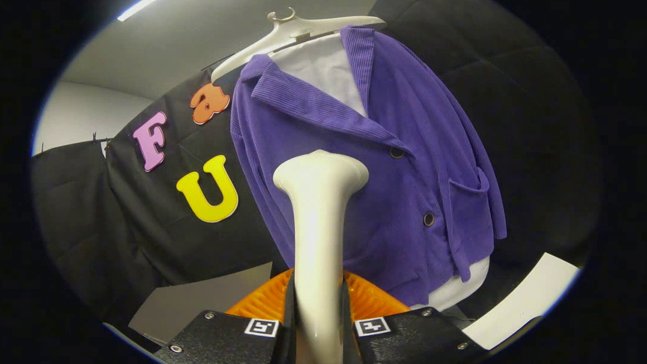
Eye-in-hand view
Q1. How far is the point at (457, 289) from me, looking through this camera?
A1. Roughly 11 inches.

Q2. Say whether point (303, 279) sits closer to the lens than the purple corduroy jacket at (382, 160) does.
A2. Yes.

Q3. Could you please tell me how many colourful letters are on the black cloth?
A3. There are three colourful letters on the black cloth.

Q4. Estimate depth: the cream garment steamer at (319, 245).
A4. Roughly 5 inches.

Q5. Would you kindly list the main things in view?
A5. Purple jacket, white hanger, pale wide-headed tool, colourful letters, black cloth, gripper

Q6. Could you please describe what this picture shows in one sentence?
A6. A gripper holds a pale, wide-headed tool in front of a purple jacket on a white hanger, with colourful letters on a black cloth backdrop to the left.

